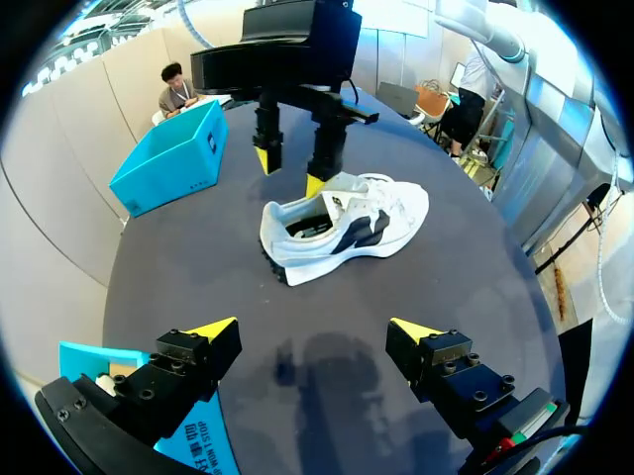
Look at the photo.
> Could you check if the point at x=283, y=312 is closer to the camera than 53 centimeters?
yes
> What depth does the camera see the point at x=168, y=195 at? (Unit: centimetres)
about 44.0 centimeters
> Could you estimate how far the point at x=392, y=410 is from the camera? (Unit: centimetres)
about 19.4 centimeters
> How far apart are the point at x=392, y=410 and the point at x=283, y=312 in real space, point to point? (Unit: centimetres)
about 21.0 centimeters
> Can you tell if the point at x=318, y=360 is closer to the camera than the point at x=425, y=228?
yes
